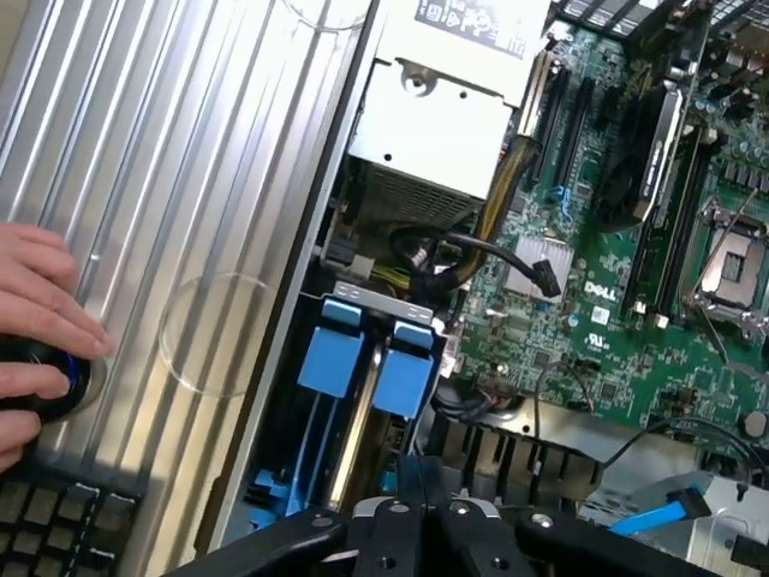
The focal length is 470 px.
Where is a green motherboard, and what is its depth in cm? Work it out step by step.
Position in the image: (692, 366)
Edges: (596, 415), (697, 94)
Size in pixels = √((697 − 596)² + (415 − 94)²) = 337 px
True size ≈ 26.9 cm
Depth = focal length × true size / size in pixels = 470 × 26.9 / 337 = 37.5 cm
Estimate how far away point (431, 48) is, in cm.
20.1
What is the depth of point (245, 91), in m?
0.365
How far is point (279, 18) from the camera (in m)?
0.370
